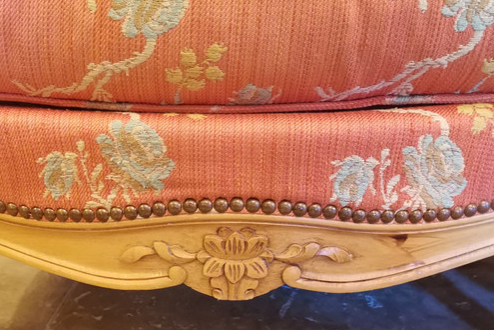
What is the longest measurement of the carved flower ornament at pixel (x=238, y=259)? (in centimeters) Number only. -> 17.0
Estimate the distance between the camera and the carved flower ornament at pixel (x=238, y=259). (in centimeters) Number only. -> 62.4
